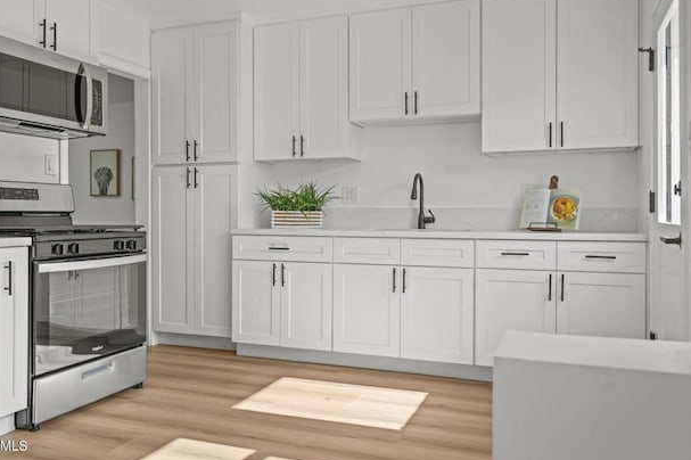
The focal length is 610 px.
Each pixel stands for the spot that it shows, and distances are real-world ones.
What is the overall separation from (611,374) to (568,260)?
2383mm

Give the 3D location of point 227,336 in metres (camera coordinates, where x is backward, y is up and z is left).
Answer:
(-4.38, -0.77, 0.85)

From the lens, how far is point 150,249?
4635 millimetres

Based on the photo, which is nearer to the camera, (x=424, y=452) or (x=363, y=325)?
(x=424, y=452)

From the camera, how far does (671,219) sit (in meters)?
2.80

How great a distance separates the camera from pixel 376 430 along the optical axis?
2789 millimetres

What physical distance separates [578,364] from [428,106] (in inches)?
117

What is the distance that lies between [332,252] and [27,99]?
195cm

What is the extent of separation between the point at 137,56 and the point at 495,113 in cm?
263

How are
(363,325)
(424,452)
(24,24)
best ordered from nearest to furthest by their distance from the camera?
1. (424,452)
2. (24,24)
3. (363,325)

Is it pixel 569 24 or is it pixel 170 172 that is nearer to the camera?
pixel 569 24

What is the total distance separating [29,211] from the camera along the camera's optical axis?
10.4 ft

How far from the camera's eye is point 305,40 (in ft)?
14.2

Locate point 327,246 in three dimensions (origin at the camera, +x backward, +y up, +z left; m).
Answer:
(-3.98, -0.11, 0.12)

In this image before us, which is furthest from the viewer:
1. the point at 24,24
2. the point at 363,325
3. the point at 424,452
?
the point at 363,325

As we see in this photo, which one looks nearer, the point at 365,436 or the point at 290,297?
the point at 365,436

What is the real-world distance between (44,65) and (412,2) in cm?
230

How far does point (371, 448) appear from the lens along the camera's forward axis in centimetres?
258

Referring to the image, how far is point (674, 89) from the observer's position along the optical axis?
270 cm

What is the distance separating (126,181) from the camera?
250 inches

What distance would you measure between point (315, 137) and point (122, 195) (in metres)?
2.98

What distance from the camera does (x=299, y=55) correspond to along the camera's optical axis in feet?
14.3

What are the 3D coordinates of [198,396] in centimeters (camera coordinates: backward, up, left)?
(-330, -90, 80)
